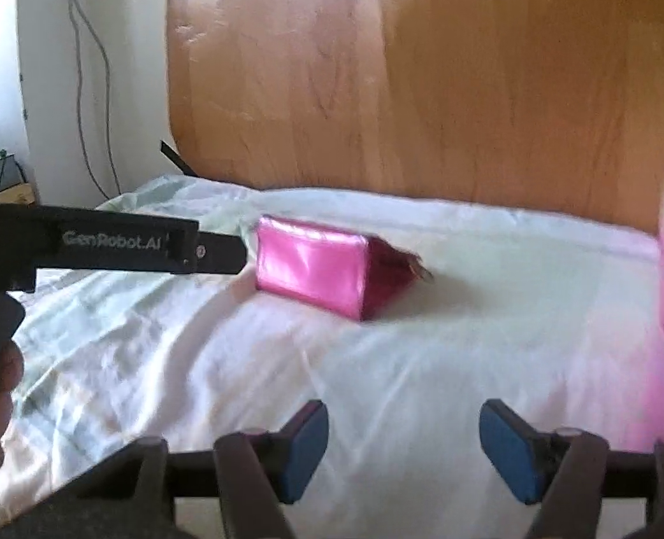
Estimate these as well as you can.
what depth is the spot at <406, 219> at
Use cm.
43.9 cm.

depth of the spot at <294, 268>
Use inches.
12.2 in from the camera.

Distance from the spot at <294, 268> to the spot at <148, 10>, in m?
About 0.571 m.

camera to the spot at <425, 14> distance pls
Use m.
The camera is 0.408 m from the spot at <425, 14>.

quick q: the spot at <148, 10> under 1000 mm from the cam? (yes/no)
yes

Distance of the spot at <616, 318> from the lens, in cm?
Around 24.7 cm.

